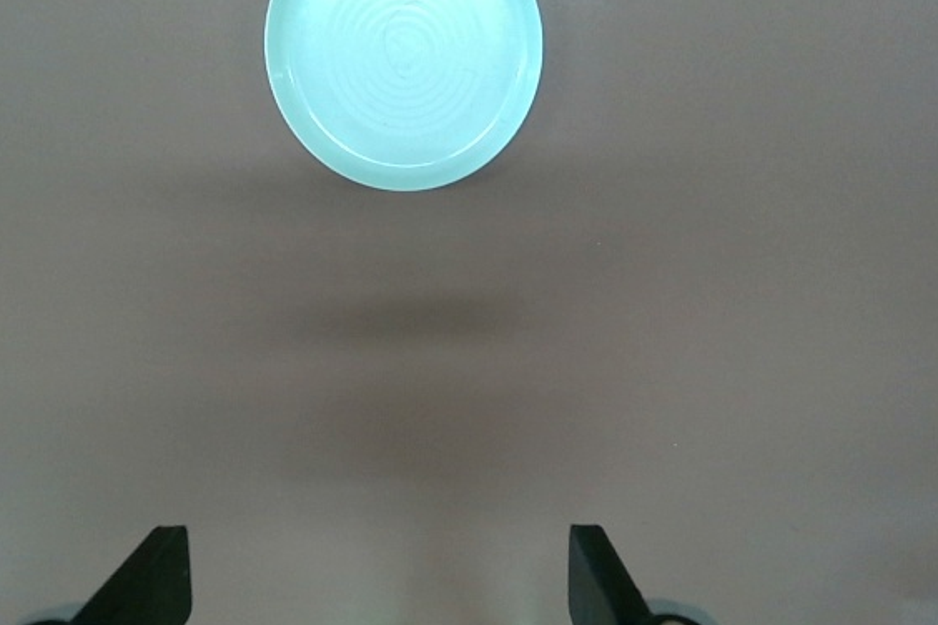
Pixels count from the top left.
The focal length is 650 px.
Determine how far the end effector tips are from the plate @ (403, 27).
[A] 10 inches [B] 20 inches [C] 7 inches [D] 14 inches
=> D
